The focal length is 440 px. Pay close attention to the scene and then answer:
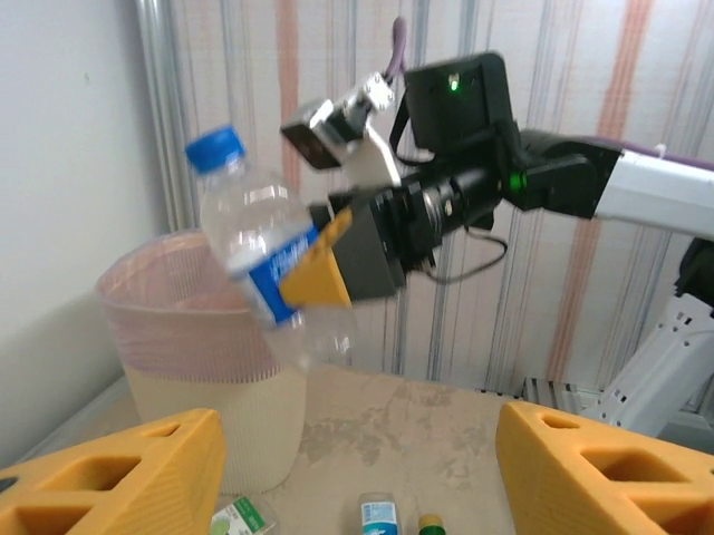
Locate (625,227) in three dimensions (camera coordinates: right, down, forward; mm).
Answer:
(442, -60, 698)

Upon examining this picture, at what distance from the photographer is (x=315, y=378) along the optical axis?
0.83m

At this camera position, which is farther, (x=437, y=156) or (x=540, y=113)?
(x=540, y=113)

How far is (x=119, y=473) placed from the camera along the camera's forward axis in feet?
0.24

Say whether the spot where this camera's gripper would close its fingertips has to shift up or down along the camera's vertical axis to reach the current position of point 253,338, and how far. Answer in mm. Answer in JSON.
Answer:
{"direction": "down", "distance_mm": 47}

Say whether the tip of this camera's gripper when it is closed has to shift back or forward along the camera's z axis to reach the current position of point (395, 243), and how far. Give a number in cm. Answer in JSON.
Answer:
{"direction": "forward", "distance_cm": 18.1}

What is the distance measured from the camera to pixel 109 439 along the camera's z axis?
7.7 centimetres

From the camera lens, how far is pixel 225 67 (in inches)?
30.87

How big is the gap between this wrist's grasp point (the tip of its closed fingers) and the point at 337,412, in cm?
69.0

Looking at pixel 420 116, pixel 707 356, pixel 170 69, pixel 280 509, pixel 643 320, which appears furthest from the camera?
pixel 170 69

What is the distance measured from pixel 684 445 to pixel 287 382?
0.65 meters

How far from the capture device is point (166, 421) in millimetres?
85

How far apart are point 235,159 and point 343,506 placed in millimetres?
513

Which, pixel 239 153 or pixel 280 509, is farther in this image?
pixel 280 509

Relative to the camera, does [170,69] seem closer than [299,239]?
No

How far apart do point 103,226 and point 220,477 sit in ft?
2.79

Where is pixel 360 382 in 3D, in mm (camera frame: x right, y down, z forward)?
(16, 223, 821)

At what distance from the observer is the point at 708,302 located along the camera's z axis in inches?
16.56

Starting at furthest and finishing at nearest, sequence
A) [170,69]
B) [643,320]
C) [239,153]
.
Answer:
[170,69] > [643,320] > [239,153]

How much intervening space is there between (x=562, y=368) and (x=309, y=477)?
1.666 ft

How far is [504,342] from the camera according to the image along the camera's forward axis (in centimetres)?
82.6

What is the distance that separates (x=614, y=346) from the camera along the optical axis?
771 mm

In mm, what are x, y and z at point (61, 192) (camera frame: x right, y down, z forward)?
(-486, -121, 721)

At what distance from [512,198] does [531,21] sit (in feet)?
1.50

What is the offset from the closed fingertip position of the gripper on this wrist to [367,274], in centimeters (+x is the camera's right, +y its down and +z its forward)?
(0.8, -2.8, 16.6)

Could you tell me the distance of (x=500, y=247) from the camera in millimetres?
766

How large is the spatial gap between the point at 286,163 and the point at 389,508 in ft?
1.96
